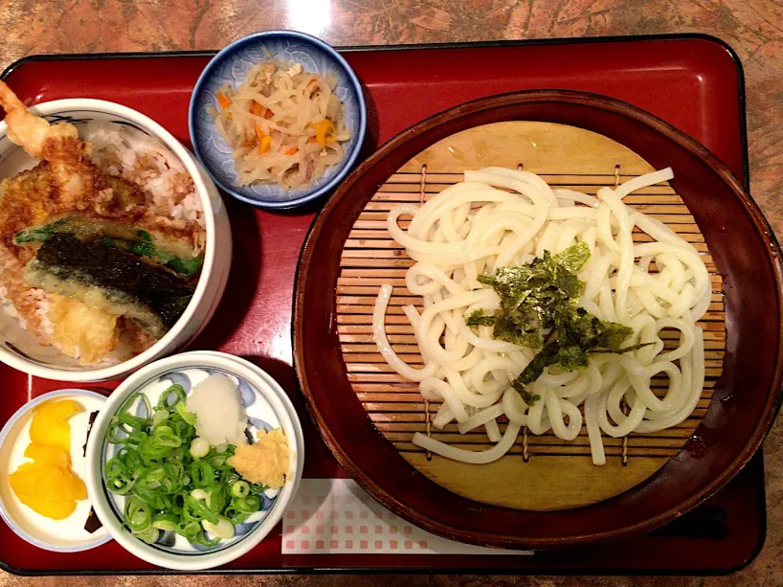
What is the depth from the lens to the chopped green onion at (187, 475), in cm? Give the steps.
Edge pixels: (118, 409), (231, 539)
True size across the view ≈ 8.3 cm
Size in the image = √((231 − 118)² + (539 − 409)²) = 172 px
Focal length ≈ 740 px
Depth = focal length × true size / size in the image = 740 × 8.3 / 172 = 35.7 cm
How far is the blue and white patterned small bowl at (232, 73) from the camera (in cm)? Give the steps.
Edge pixels: (279, 29), (278, 209)
True size across the view ≈ 10.0 cm
Size in the image = √((279 − 278)² + (209 − 29)²) = 180 px
Depth = focal length × true size / size in the image = 740 × 10.0 / 180 = 41.1 cm
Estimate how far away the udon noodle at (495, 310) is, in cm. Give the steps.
Edge pixels: (374, 308), (708, 308)
True size across the view ≈ 17.6 cm
Size in the image = 708 − 374 = 334 px
Depth = focal length × true size / size in the image = 740 × 17.6 / 334 = 39.0 cm
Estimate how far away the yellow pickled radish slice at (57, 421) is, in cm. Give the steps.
Edge pixels: (62, 398), (51, 445)
True size across the view ≈ 2.6 cm
Size in the image = √((62 − 51)² + (445 − 398)²) = 48 px
Depth = focal length × true size / size in the image = 740 × 2.6 / 48 = 40.1 cm
